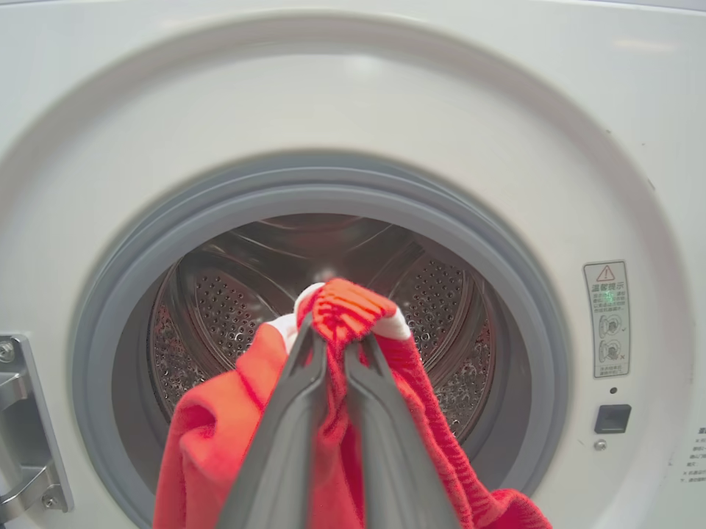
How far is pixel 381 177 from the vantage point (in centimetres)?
17.8

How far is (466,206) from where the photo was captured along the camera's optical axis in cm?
18.5

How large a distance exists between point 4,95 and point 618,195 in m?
0.296

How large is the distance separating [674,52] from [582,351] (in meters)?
0.158

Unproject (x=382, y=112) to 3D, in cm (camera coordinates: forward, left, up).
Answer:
(17.1, -1.4, 7.0)

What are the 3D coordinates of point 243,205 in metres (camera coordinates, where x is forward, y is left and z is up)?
(0.172, 0.053, 0.028)

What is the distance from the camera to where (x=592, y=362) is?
221 millimetres

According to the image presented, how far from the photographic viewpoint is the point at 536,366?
21.6cm

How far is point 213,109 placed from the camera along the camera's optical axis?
0.543 ft

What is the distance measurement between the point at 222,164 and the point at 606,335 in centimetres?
23.5

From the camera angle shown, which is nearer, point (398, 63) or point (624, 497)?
point (398, 63)

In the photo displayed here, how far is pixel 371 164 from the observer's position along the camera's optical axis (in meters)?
0.176

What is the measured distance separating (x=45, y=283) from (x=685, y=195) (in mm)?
331

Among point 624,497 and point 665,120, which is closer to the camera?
point 665,120

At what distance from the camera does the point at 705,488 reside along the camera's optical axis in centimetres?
23.2

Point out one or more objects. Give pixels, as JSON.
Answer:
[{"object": "clothes", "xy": [212, 433]}, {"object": "steel drum", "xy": [212, 308]}]

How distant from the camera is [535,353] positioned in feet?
0.704
